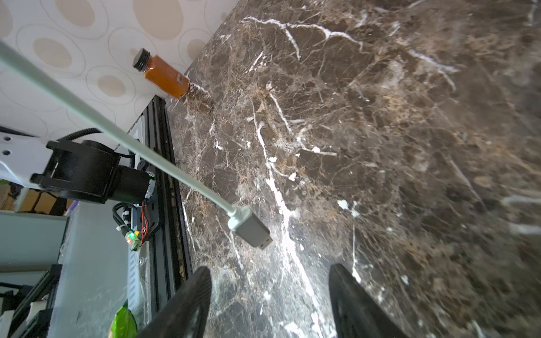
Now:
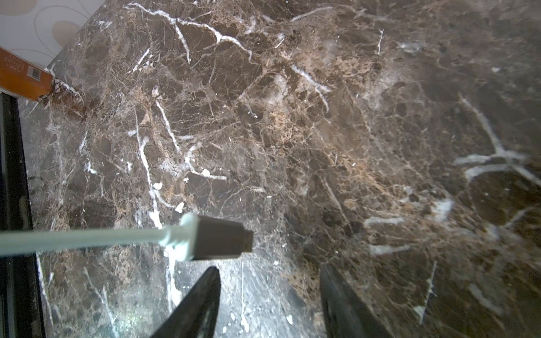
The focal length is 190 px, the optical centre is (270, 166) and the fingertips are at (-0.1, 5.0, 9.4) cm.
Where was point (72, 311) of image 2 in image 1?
[208, 245]
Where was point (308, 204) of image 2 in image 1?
[428, 180]
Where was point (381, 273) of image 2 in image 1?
[526, 252]
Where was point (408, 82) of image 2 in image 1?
out of view
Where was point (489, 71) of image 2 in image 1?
out of view
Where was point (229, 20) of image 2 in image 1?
[338, 17]
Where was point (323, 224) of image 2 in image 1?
[447, 199]
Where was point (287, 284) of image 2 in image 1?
[402, 248]
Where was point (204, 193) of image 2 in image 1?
[315, 166]
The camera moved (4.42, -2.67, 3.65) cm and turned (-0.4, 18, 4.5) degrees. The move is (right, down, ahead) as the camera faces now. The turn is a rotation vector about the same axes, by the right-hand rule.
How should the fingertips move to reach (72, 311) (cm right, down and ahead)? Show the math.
Match in image 1: (208, 245)
Lens distortion: small
Without the rotation = (208, 245) rotated by (0.4, -18, -4.5) degrees = (140, 265)
Disparity in x = 140 - 72 = 68 px
Pixels from centre = 140 - 270 = -130 px
Depth = (focal length * move right - pixels from centre * move ahead) / disparity = (190 * 4.42 - (-130) * 3.65) / 68 = (839.8 - (-474.5)) / 68 = 1314.3 / 68 = 19.3 cm
Right of the camera: about -20.1 cm
Down from the camera: about 13.9 cm
From the fingertips = (right, down, depth) - fingertips = (-20.1, 13.9, 19.3) - (-0.1, 5.0, 9.4) = (-20.0, 8.9, 9.9) cm
Would the fingertips close on that exact spot? no
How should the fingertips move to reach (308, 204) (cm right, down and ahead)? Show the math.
Match in image 1: (428, 180)
Lens distortion: small
Without the rotation = (428, 180) rotated by (0.4, -18, -4.5) degrees = (346, 168)
Disparity in x = 346 - 308 = 38 px
Pixels from centre = 346 - 270 = 76 px
Depth = (focal length * move right - pixels from centre * move ahead) / disparity = (190 * 4.42 - 76 * 3.65) / 38 = (839.8 - 277.4) / 38 = 562.4 / 38 = 14.8 cm
Right of the camera: about 3.0 cm
Down from the camera: about 2.8 cm
From the fingertips = (right, down, depth) - fingertips = (3.0, 2.8, 14.8) - (-0.1, 5.0, 9.4) = (3.1, -2.2, 5.4) cm
Would the fingertips close on that exact spot? no
